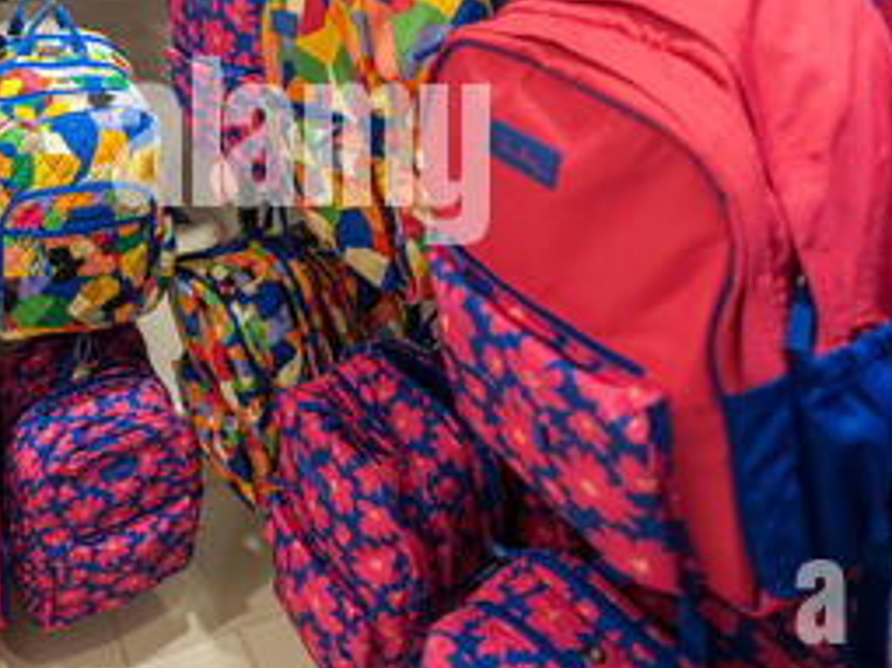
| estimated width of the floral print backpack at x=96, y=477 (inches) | 10.4 |
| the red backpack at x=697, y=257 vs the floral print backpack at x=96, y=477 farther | floral print backpack |
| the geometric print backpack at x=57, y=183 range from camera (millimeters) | 1256 |
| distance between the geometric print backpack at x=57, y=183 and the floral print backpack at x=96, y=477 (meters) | 0.438 |
